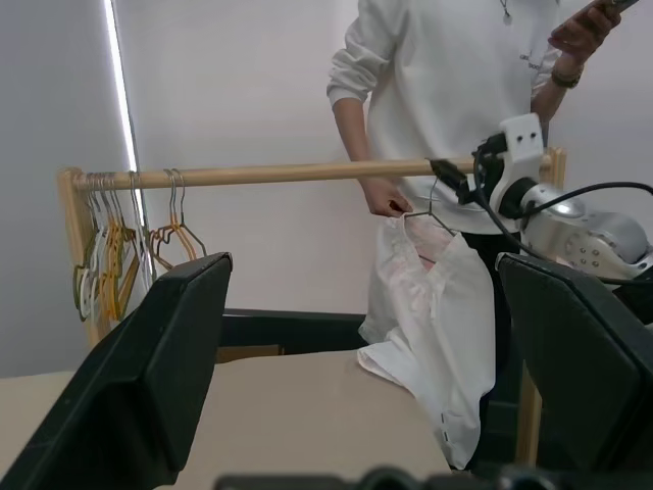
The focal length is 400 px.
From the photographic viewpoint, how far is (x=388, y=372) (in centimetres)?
61.1

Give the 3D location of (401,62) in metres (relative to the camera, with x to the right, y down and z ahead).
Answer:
(0.165, -0.381, 0.853)

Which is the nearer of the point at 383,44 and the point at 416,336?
the point at 416,336

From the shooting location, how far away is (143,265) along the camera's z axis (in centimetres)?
61.0

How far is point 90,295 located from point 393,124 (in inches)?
26.61

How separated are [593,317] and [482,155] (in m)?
0.431

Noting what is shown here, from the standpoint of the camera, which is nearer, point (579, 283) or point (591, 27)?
point (579, 283)

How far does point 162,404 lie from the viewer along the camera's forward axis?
0.214ft

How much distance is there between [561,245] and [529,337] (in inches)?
13.95

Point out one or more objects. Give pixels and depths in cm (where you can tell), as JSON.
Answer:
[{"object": "wire hanger", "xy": [430, 212]}, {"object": "shorts", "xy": [433, 326], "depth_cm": 61.0}]

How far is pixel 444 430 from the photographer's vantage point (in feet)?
1.867

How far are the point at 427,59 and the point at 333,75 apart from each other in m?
0.205

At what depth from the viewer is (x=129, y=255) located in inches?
24.87

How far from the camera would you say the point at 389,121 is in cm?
89.9

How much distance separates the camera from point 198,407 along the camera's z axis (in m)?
0.082

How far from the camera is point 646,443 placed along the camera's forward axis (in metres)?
0.062

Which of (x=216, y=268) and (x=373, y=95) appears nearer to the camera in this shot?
(x=216, y=268)

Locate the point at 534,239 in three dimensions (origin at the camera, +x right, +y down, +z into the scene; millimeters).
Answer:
(221, -4, 421)
